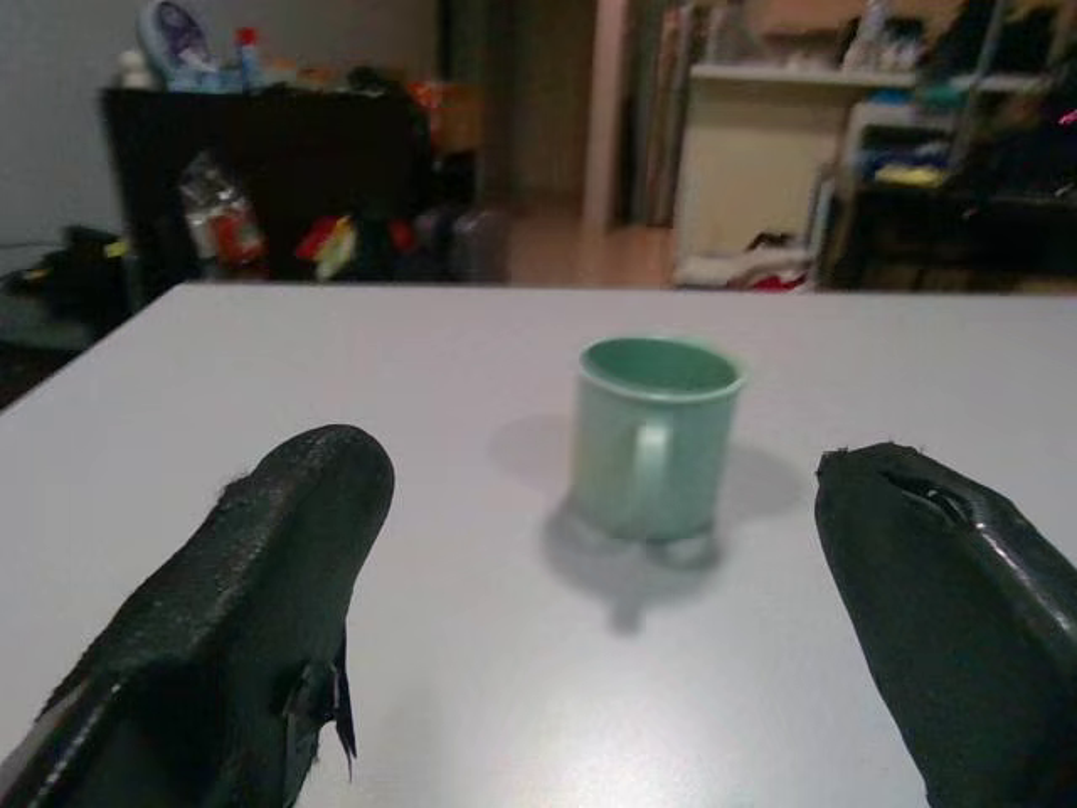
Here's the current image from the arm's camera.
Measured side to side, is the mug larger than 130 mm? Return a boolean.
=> False
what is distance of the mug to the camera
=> Approx. 301 mm.
